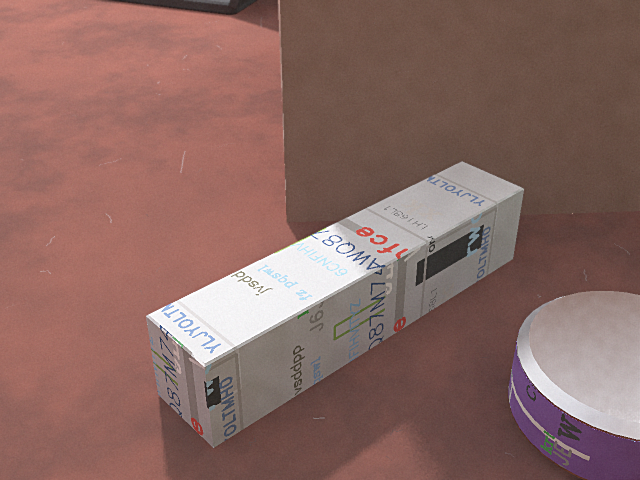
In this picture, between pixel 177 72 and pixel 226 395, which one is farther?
pixel 177 72

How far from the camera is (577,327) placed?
316mm

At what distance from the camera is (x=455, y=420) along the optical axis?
322 mm

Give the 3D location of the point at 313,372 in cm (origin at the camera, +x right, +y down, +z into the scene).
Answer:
(-0.3, 5.6, 33.4)

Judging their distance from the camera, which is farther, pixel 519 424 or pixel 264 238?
pixel 264 238

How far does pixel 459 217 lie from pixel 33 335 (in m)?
0.205

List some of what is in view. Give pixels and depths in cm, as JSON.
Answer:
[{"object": "box", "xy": [328, 298], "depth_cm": 32.0}]

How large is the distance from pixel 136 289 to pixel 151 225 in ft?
0.198

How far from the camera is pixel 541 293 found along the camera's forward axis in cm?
39.3

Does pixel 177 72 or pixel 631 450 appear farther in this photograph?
pixel 177 72

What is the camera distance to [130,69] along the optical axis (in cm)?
64.7

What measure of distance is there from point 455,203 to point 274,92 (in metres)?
0.265

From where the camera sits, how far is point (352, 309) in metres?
0.335

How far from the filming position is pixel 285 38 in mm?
391

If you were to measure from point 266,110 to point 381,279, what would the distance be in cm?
27.1

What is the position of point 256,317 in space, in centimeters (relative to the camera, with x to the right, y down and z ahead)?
(-2.5, 3.0, 30.8)

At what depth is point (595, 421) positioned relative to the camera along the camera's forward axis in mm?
277

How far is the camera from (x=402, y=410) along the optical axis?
0.327 m
